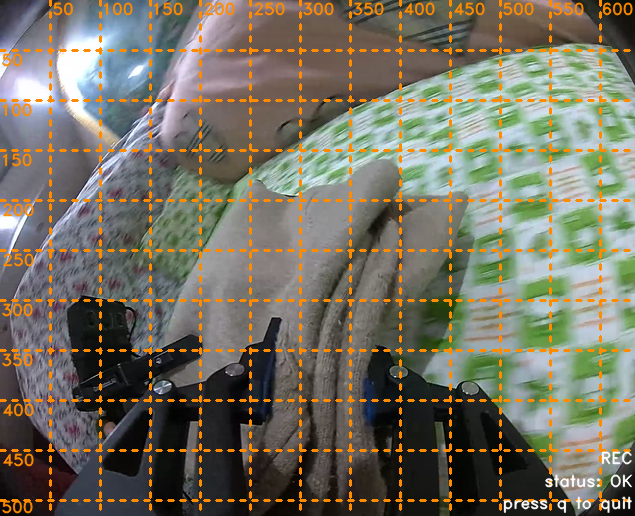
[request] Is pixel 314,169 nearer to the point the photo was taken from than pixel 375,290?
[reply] no
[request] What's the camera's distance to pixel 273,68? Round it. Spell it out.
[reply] twelve inches
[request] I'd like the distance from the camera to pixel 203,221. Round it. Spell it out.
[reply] twenty-seven inches
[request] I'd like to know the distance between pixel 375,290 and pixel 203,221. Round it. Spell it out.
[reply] twenty-eight inches
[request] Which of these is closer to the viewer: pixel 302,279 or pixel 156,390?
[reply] pixel 156,390
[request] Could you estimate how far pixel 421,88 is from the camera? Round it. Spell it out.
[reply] ten inches
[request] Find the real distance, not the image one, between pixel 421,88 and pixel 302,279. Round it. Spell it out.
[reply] thirteen inches
